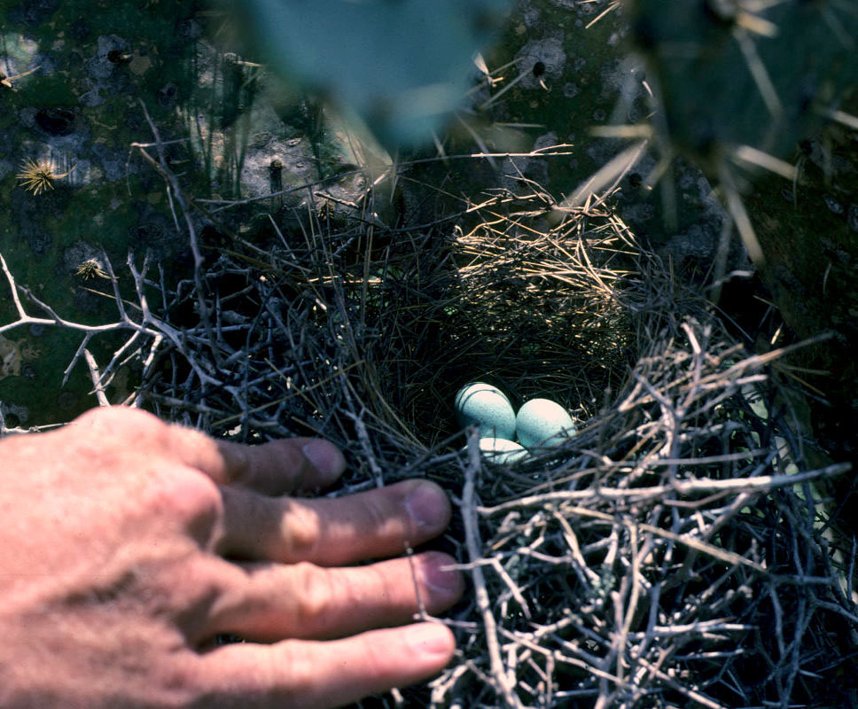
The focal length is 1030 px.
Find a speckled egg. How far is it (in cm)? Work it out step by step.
Position in the image: (485, 410)
Edges: (459, 390), (514, 432)
Apparent span = sqrt((514 - 459)**2 + (432 - 390)**2) = 69 px
Real span ~ 2.6 cm
Depth = focal length * real span / apparent span = 1030 * 2.6 / 69 = 38.8 cm
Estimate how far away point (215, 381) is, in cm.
34.1
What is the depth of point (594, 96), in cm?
40.8
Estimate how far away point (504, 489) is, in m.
0.323
